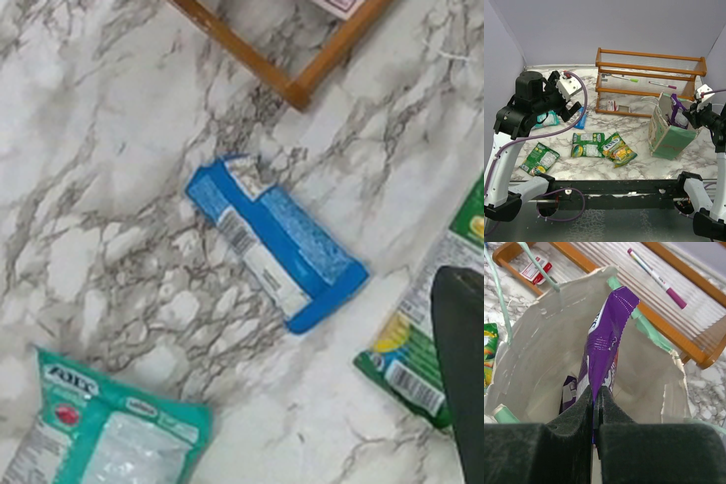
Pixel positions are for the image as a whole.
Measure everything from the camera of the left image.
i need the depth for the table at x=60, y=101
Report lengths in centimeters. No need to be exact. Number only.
60
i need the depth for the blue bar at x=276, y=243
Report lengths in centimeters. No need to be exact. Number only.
50
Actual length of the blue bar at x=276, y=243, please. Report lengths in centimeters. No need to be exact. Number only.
13
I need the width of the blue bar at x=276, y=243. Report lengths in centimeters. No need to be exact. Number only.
5
